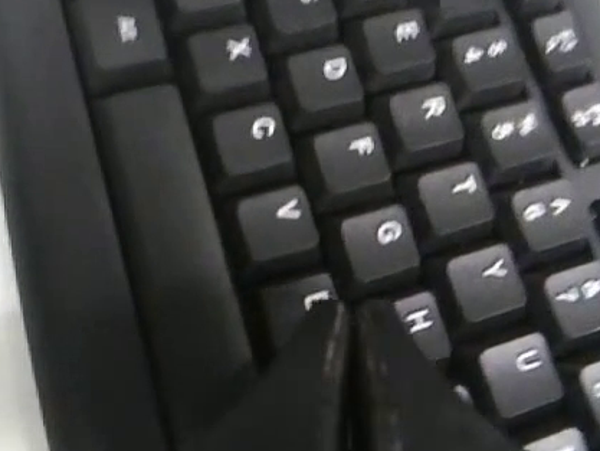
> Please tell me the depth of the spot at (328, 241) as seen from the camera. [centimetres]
Around 14.5 cm
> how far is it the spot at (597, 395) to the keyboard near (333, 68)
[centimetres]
Around 8.7 cm
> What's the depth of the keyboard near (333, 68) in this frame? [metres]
Around 0.153 m
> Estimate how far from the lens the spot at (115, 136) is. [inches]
Around 5.8 in
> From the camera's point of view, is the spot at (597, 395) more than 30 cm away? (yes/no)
No
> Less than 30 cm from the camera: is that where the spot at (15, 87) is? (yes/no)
Yes
